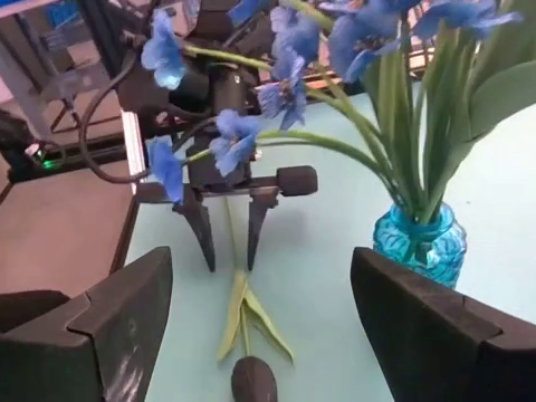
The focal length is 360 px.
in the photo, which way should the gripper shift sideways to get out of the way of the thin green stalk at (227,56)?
Right.
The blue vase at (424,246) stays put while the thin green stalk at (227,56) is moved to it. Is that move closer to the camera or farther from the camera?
Closer.
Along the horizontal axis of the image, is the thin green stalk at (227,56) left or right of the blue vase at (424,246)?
Left.
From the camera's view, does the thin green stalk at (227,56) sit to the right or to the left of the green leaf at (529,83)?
Left.
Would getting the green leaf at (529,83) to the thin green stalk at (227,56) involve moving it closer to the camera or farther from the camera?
Farther.
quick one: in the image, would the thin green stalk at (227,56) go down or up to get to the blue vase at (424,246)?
Down.
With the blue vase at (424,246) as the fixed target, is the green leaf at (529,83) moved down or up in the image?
Down.
